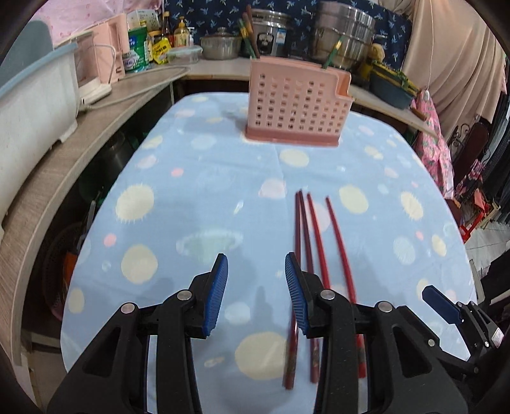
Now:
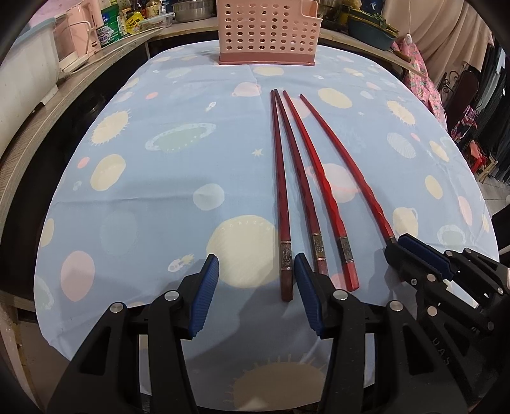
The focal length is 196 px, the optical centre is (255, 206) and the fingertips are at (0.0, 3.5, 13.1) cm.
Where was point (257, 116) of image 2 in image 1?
[282, 229]
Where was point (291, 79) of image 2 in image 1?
[315, 175]
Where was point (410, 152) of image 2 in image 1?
[411, 256]
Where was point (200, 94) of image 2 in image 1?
[227, 187]
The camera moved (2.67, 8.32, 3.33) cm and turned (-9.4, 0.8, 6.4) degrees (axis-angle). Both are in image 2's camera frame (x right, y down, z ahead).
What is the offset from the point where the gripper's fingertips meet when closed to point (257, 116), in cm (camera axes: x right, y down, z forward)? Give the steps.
In image 1: (282, 229)
Lens distortion: too large to triangulate
Depth by eye ≈ 19.8 cm
Right of the camera ≈ 0.2 cm
Down from the camera ≈ -9.8 cm
Offset = (right, down, depth) - fingertips = (0.2, -9.8, 19.8) - (0.0, 3.5, 13.1) = (0.2, -13.3, 6.7) cm
Between the fingers? no
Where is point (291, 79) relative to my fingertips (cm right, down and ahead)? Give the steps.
In image 1: (315, 175)
Lens distortion: too large to triangulate
Depth by eye ≈ 24.9 cm
Right of the camera ≈ 5.4 cm
Down from the camera ≈ -19.2 cm
Offset = (right, down, depth) - fingertips = (5.4, -19.2, 24.9) - (0.0, 3.5, 13.1) = (5.4, -22.7, 11.8) cm
Between the fingers? no
